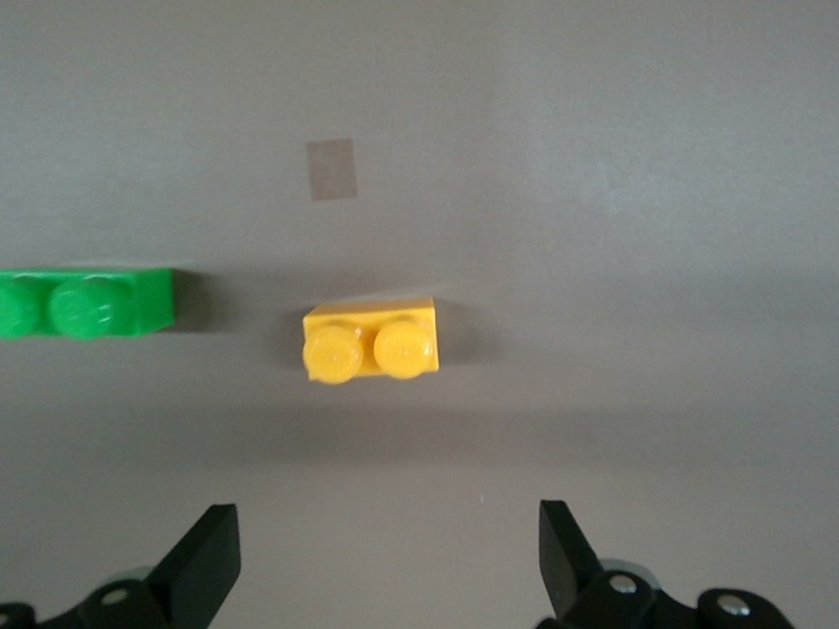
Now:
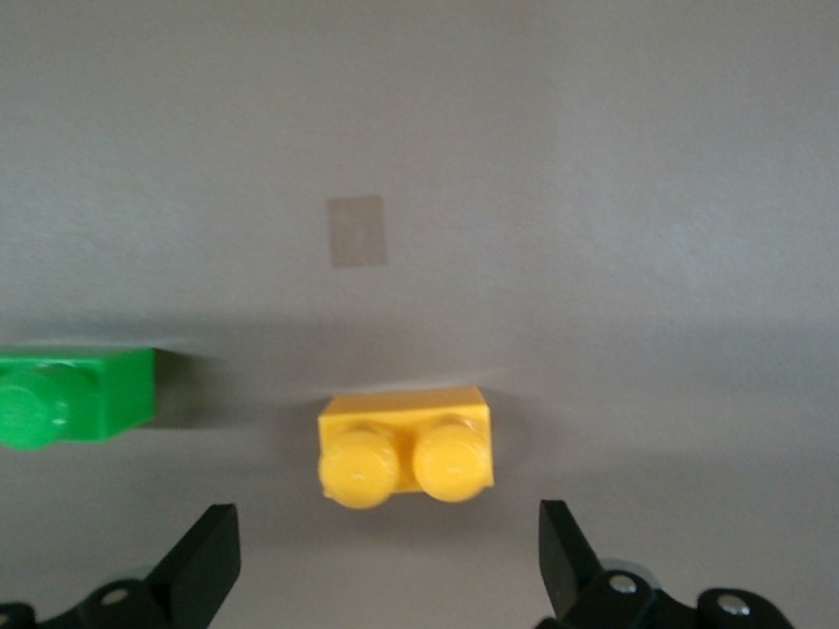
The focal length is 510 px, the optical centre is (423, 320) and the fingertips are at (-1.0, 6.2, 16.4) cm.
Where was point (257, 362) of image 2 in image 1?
[255, 278]
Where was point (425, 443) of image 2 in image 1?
[383, 335]
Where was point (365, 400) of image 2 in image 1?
[341, 307]
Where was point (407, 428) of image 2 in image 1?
[371, 325]
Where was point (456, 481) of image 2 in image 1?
[406, 362]
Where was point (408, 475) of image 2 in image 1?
[371, 360]
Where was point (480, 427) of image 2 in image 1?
[427, 324]
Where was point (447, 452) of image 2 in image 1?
[399, 341]
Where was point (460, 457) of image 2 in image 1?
[409, 345]
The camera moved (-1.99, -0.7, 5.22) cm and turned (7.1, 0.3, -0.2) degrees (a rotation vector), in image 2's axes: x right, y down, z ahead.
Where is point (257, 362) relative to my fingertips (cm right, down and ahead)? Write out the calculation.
Same point in image 1: (255, 278)
Lens distortion: small
Without the rotation = (255, 278) rotated by (-7.1, -0.3, 0.2) degrees = (253, 341)
Parallax in y = 341 - 362 = -21 px
Pixels from centre = 341 - 320 = 21 px
Depth = (focal length * move down - pixels from centre * move ahead) / parallax = (510 * (-0.7) - 21 * 5.22) / (-21) = (-357 - 109.62) / (-21) = -466.62 / (-21) = 22.2 cm
Right of the camera = (x - centre x) * depth / focal length = (257 - 423) * 22.2 / 510 = -7.2 cm
Down from the camera = (y - centre y) * depth / focal length = (362 - 320) * 22.2 / 510 = 1.8 cm
Offset = (right, down, depth) - fingertips = (-7.2, 1.8, 22.2) - (-1.0, 6.2, 16.4) = (-6.2, -4.4, 5.8) cm
Would closing now pinch that exact spot? no
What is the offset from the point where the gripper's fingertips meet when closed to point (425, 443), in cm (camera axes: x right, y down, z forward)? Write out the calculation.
Same point in image 1: (383, 335)
Lens distortion: small
Without the rotation = (383, 335) rotated by (-7.1, -0.3, 0.2) degrees = (380, 399)
Parallax in x = 380 - 425 = -45 px
Pixels from centre = 380 - 423 = -43 px
Depth = (focal length * move right - pixels from centre * move ahead) / parallax = (510 * (-1.99) - (-43) * 5.22) / (-45) = (-1014.9 - (-224.46)) / (-45) = -790.44 / (-45) = 17.6 cm
Right of the camera = (x - centre x) * depth / focal length = (425 - 423) * 17.6 / 510 = 0.1 cm
Down from the camera = (y - centre y) * depth / focal length = (443 - 320) * 17.6 / 510 = 4.2 cm
Offset = (right, down, depth) - fingertips = (0.1, 4.2, 17.6) - (-1.0, 6.2, 16.4) = (1.1, -2.0, 1.2) cm
Would closing now pinch that exact spot? no
